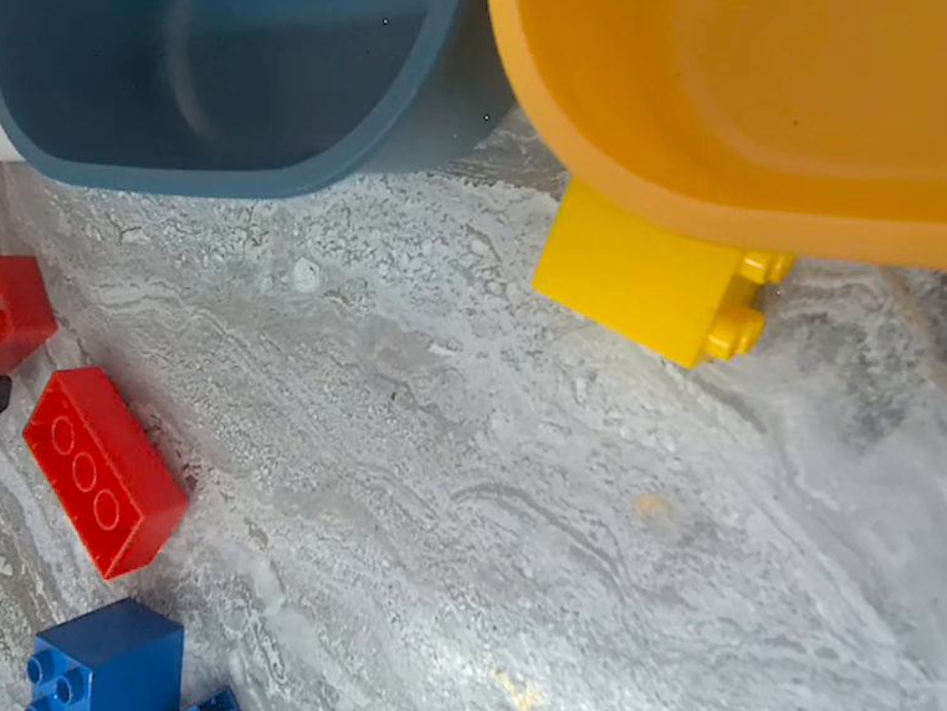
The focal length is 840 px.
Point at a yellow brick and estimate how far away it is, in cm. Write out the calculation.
Position in the image: (660, 285)
Opposite edges: (547, 242), (762, 320)
Apparent size = sqrt((762 - 547)^2 + (320 - 242)^2) = 229 px
True size ≈ 4.7 cm
Distance = focal length * true size / apparent size = 840 * 4.7 / 229 = 17.2 cm
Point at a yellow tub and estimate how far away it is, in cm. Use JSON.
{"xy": [818, 52], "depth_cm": 17.5}
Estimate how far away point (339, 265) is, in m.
0.25
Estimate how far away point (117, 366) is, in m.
0.31
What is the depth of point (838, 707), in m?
0.18
